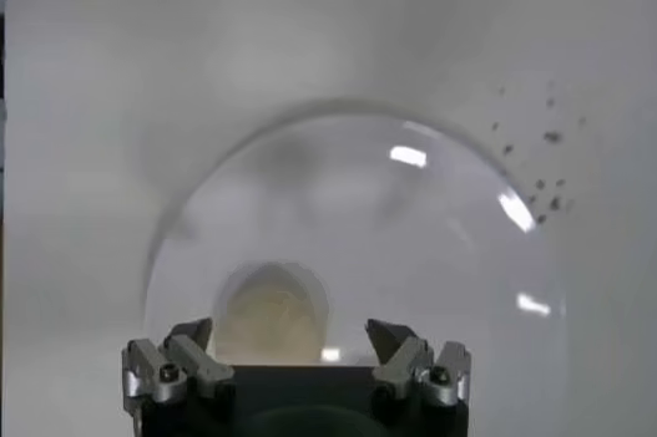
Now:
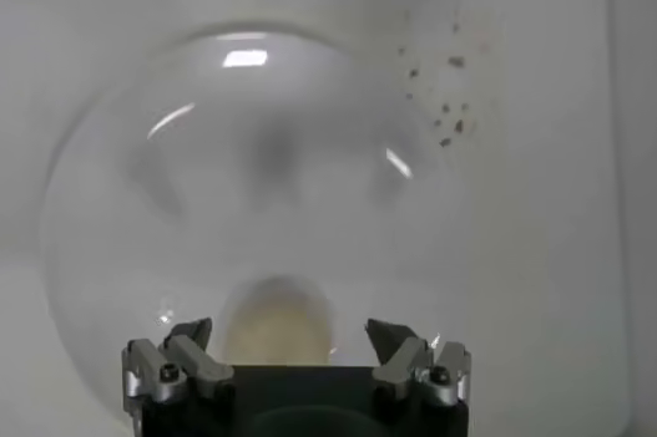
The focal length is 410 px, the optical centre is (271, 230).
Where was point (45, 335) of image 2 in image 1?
hidden
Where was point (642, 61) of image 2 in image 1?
out of view
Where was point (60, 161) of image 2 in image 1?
[162, 234]
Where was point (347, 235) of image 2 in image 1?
[440, 312]
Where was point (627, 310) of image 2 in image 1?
out of view
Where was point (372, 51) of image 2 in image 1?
[467, 127]
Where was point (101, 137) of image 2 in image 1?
[202, 211]
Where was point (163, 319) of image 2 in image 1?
hidden
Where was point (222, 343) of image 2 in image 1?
hidden
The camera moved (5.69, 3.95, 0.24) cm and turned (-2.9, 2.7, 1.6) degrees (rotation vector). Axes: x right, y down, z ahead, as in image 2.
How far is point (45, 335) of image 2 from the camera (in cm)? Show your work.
Same point in image 1: hidden, so can't triangulate
Depth by eye ≈ 29.3 cm
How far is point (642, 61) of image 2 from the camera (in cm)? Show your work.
Same point in image 1: out of view, so can't triangulate
Depth by eye ≈ 34.9 cm
